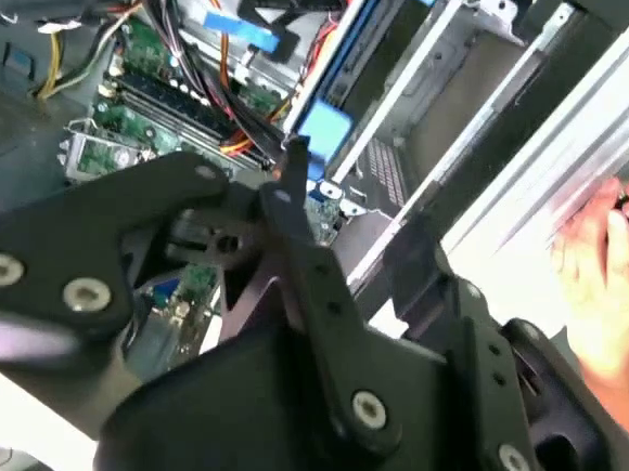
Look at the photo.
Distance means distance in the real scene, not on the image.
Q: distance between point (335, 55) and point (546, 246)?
about 13.0 inches
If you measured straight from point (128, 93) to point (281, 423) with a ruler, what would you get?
about 13.7 inches
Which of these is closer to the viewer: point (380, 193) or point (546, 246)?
point (380, 193)
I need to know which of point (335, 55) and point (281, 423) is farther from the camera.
point (335, 55)
